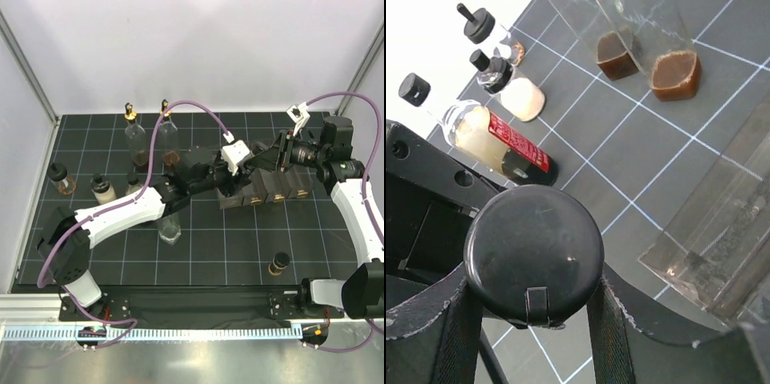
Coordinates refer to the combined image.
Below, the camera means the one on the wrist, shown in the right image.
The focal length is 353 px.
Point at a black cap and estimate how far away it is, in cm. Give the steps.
Pixel: (533, 256)
Opposite edges: (476, 217), (592, 294)
Apparent size = √((592 − 476)² + (294 − 217)²) = 139 px
Actual size ≈ 4.0 cm
Distance = focal length × actual size / apparent size = 353 × 4.0 / 139 = 10.2 cm
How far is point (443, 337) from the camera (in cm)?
7.7
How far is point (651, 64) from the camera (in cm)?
41.9
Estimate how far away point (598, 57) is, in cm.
49.9
